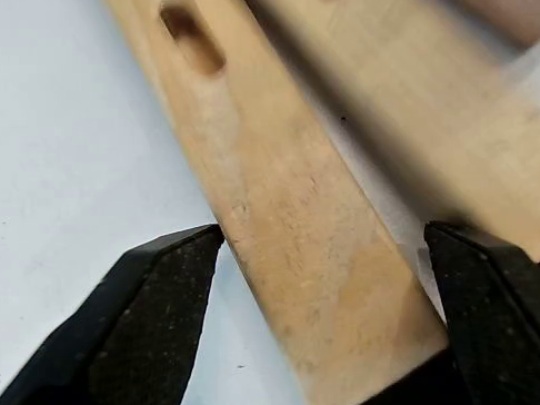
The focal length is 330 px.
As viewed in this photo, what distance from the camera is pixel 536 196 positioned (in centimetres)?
7.8

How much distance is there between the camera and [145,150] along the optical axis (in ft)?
0.44

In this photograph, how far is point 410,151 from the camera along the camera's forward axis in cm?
9.2

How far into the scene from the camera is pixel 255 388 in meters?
0.10

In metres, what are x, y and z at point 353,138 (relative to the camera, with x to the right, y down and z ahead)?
(0.029, -0.022, 0.115)

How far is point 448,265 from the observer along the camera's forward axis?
3.01 inches

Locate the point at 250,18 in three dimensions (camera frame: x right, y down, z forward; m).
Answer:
(-0.006, -0.060, 0.114)

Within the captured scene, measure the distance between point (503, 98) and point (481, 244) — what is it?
4.6 cm

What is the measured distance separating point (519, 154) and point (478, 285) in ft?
0.14

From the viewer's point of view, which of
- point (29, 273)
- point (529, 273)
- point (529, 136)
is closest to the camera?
point (529, 273)

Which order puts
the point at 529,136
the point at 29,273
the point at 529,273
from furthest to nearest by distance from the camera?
1. the point at 29,273
2. the point at 529,136
3. the point at 529,273

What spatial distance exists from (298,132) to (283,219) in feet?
0.08

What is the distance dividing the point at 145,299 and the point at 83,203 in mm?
83

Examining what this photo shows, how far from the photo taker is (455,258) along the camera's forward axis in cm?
7.4

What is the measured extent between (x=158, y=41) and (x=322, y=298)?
0.312 ft

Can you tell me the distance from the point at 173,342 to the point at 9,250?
95 mm

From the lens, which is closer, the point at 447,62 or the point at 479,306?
the point at 479,306

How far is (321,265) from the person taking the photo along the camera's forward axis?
84 millimetres

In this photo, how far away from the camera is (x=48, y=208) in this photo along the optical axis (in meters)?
0.14

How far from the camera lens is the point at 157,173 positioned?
13.0 cm

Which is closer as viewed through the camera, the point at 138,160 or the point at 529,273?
the point at 529,273

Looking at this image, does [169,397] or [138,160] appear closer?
[169,397]

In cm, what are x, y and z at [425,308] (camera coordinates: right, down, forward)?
(3.8, 2.6, 7.7)
